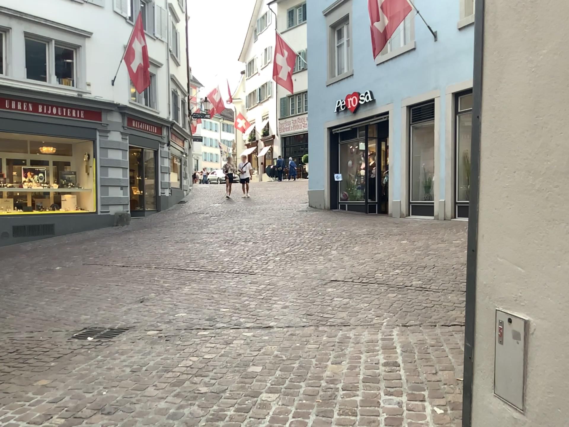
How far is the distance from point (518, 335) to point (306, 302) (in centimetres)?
352

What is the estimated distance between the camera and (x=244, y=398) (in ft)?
8.85

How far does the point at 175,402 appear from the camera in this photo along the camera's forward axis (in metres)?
2.68

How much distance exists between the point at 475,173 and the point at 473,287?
1.35 feet

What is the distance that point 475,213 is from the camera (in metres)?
1.71

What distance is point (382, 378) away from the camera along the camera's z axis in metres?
2.88

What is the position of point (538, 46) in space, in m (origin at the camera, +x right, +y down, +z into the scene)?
(0.79, -0.51, 1.44)

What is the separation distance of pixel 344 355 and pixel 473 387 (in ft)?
5.43

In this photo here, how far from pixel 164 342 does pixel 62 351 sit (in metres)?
0.81

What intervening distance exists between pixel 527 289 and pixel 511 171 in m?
0.38

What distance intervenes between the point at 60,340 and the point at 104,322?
0.62 metres

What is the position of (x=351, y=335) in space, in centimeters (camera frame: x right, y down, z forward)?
(57, 97, 373)

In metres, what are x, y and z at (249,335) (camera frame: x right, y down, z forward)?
(-0.26, 1.03, 3.97)

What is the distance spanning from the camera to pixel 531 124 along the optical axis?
57.5 inches

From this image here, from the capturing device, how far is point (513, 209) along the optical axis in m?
1.53

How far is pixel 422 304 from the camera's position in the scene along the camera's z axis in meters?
4.48

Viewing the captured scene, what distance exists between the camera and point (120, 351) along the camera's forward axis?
375 cm

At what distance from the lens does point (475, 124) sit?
1.68 m
